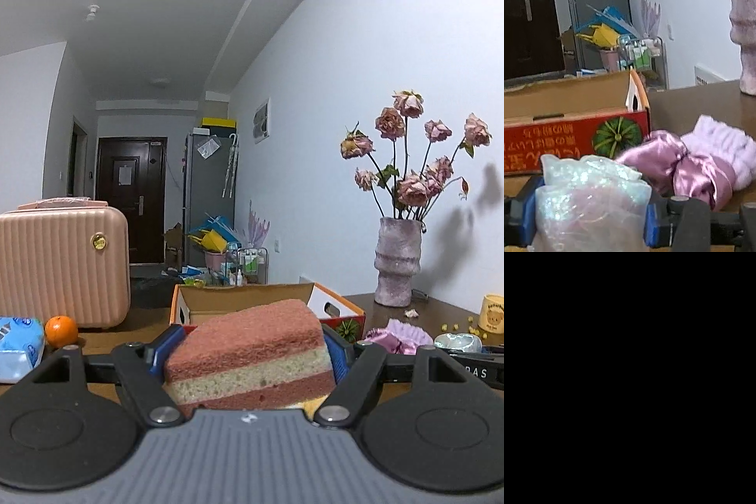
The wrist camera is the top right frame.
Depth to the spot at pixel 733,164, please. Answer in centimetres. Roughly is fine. It's about 32 cm away.
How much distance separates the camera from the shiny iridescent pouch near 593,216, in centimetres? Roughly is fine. Roughly 11 cm.
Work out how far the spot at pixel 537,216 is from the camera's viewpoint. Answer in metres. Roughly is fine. I'd say 0.11 m.
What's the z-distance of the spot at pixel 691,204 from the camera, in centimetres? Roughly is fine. Its depth is about 10 cm.
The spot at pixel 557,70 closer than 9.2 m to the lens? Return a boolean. True
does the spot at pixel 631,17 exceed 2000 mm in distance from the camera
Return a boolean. True
